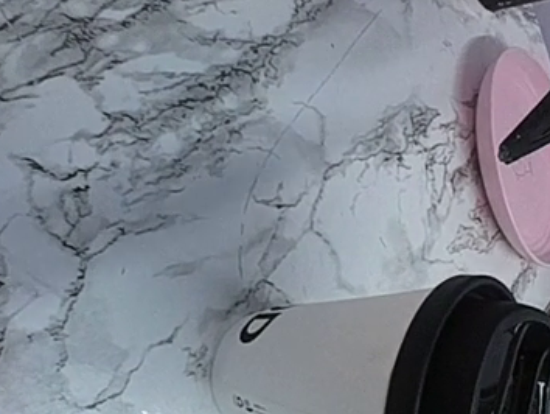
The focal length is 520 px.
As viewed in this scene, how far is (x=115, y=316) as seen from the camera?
203 millimetres

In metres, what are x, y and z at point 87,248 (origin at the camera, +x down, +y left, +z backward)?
(0.016, 0.074, -0.198)

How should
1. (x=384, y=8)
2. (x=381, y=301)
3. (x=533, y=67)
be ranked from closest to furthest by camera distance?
(x=381, y=301) → (x=384, y=8) → (x=533, y=67)

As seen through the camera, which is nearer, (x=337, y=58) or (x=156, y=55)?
(x=156, y=55)

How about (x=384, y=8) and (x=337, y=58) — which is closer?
(x=337, y=58)

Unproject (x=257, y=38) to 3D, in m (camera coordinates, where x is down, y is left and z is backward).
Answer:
(-0.088, 0.010, -0.266)

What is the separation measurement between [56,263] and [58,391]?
49 millimetres

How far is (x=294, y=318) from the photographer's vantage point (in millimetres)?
196

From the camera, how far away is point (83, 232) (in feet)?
0.65

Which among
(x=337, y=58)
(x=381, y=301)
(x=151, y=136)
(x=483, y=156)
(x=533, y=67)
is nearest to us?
(x=381, y=301)

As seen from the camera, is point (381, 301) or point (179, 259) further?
point (179, 259)

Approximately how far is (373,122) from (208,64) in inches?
4.69

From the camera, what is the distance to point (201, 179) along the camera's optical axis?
23.5 cm

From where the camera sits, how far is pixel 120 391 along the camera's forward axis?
19.9 cm

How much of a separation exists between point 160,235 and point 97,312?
0.140ft

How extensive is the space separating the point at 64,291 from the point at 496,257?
0.34 metres

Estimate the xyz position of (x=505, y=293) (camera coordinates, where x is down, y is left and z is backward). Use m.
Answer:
(0.028, -0.075, -0.158)

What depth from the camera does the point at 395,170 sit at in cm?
32.5

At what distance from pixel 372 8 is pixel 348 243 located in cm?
16.1

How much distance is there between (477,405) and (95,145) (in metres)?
0.17

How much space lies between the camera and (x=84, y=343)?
0.19m

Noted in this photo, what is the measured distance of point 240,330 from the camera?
222 mm

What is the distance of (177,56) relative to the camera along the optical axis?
23.5cm
